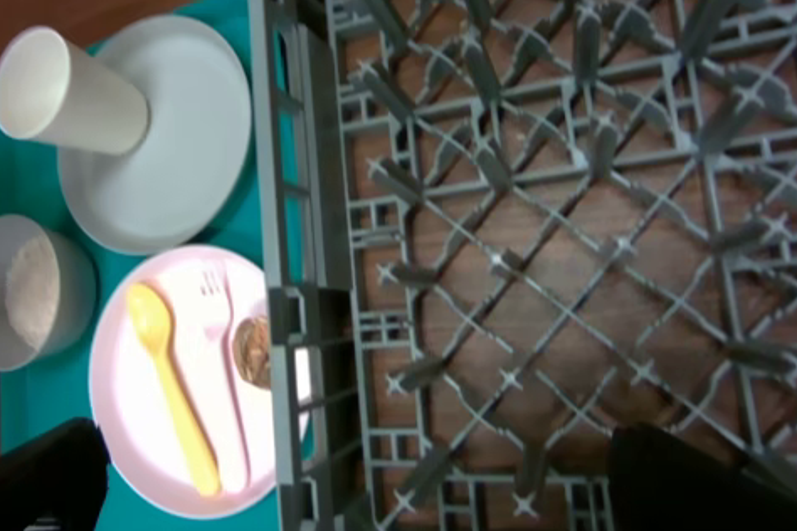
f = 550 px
For the fingertips to be even with the white cup located at <68, 103>, the arm must advance 293 millimetres.
Relative to the end effector, the white cup located at <68, 103> falls on the left.
The TCP, moving up or down in the tool frame to center on the white cup located at <68, 103>, needs to go 10 millimetres up.
